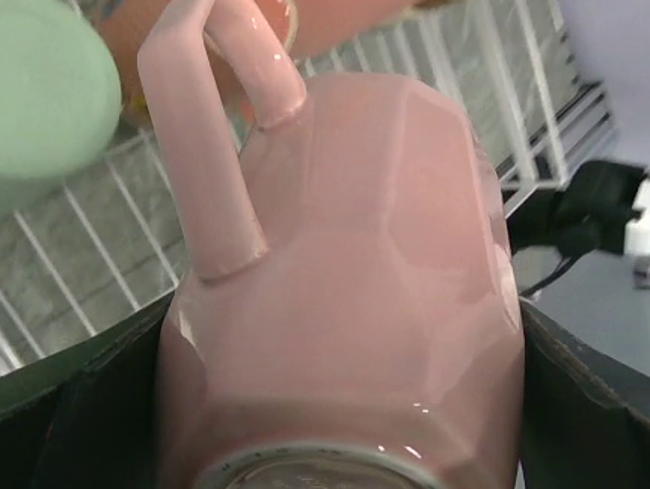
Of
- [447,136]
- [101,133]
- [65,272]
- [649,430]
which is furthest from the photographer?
[65,272]

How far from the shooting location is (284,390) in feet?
0.291

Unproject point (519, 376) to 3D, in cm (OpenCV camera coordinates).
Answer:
(3.6, 2.5, 10.7)

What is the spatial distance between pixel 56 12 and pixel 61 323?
0.721 ft

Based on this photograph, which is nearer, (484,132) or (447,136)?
(447,136)

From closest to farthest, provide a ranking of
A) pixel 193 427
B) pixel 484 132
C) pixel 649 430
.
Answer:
pixel 649 430 < pixel 193 427 < pixel 484 132

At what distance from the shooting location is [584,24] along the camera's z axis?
749 mm

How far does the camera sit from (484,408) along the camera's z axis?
0.095m

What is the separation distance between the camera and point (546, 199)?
58.5cm

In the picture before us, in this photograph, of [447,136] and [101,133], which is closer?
[447,136]

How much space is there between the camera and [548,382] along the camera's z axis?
11.2 centimetres

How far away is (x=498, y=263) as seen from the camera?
115 mm

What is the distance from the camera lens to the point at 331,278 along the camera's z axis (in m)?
0.099

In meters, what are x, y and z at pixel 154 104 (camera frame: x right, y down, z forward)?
(-0.030, -0.025, 0.109)

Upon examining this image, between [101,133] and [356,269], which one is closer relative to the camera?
[356,269]

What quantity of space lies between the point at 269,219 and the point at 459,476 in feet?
0.180

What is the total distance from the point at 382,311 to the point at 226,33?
0.272 feet

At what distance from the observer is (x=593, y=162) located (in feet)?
1.794

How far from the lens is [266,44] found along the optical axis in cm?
14.5

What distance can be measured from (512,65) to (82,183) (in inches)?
19.11

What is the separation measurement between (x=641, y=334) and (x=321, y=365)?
941 mm

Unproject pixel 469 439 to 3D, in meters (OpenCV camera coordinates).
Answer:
(0.022, 0.030, 0.090)

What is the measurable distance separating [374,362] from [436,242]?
3.0 centimetres
